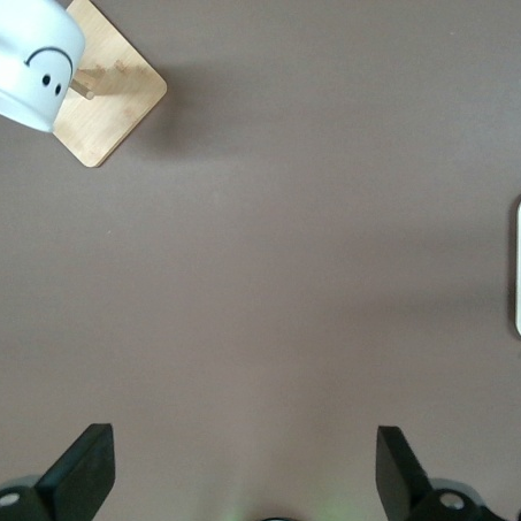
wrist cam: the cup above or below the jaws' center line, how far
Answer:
8.0 inches up
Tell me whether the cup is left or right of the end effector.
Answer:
left
